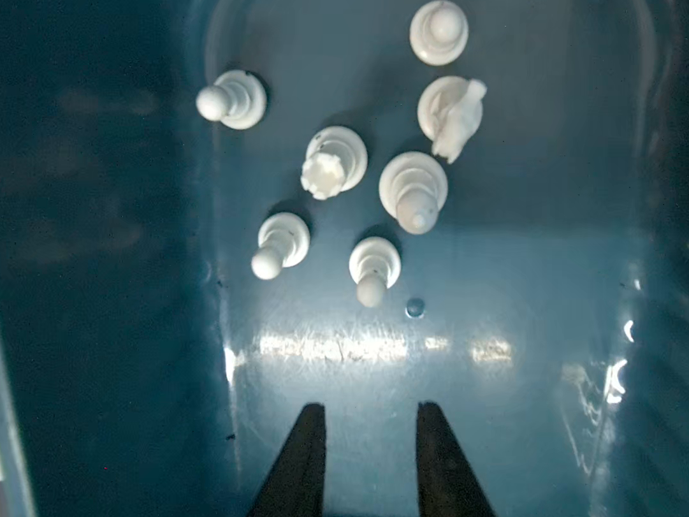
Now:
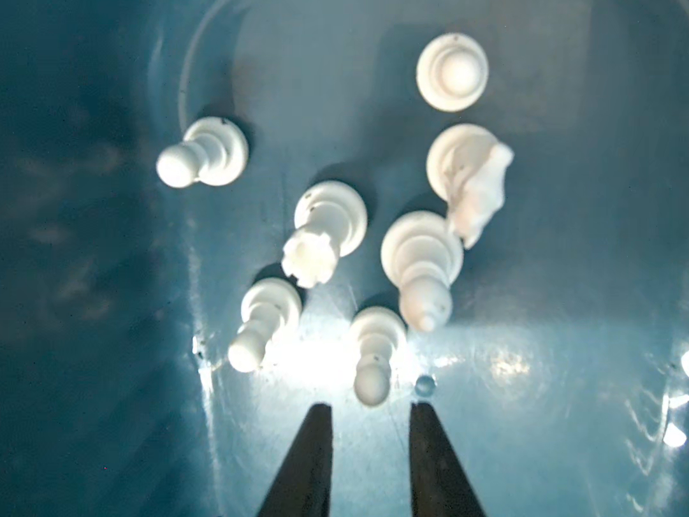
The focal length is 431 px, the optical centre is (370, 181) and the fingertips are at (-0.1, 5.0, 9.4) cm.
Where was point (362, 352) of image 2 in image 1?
[363, 269]
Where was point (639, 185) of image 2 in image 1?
[590, 128]
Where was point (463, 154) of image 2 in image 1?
[447, 97]
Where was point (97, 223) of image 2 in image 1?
[136, 159]
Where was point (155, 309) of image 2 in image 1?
[182, 239]
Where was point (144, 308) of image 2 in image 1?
[173, 238]
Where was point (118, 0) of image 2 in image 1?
out of view
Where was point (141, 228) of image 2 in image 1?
[174, 167]
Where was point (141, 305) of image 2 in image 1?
[171, 235]
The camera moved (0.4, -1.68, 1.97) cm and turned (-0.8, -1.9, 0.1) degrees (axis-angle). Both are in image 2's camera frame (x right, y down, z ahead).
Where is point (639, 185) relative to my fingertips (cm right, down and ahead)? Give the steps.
Same point in image 1: (590, 128)
Lens distortion: small
Corrected for the turn = (590, 128) rotated by (0.8, 1.9, -0.1) degrees = (609, 120)
Shift in y = 120 − 185 = -65 px
Pixels from centre = 120 − 181 = -61 px
Depth = (focal length × move down − pixels from centre × move ahead) / shift = (431 × (-1.68) − (-61) × 1.97) / (-65) = (-724.08 − (-120.17)) / (-65) = -603.91 / (-65) = 9.3 cm
Right of the camera = (x − centre x) × depth / focal length = (639 − 370) × 9.3 / 431 = 5.8 cm
Down from the camera = (y − centre y) × depth / focal length = (185 − 181) × 9.3 / 431 = 0.1 cm
From the fingertips = (right, down, depth) − fingertips = (5.8, 0.1, 9.3) − (-0.1, 5.0, 9.4) = (5.9, -4.9, -0.1) cm
Between the fingers? no
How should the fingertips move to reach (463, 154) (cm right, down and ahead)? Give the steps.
Same point in image 1: (447, 97)
Lens distortion: small
Corrected for the turn = (447, 97) rotated by (0.8, 1.9, -0.1) degrees = (462, 90)
Shift in y = 90 − 154 = -64 px
Pixels from centre = 90 − 181 = -91 px
Depth = (focal length × move down − pixels from centre × move ahead) / shift = (431 × (-1.68) − (-91) × 1.97) / (-64) = (-724.08 − (-179.27)) / (-64) = -544.81 / (-64) = 8.5 cm
Right of the camera = (x − centre x) × depth / focal length = (463 − 370) × 8.5 / 431 = 1.8 cm
Down from the camera = (y − centre y) × depth / focal length = (154 − 181) × 8.5 / 431 = -0.5 cm
From the fingertips = (right, down, depth) − fingertips = (1.8, -0.5, 8.5) − (-0.1, 5.0, 9.4) = (1.9, -5.5, -0.9) cm
Between the fingers? no
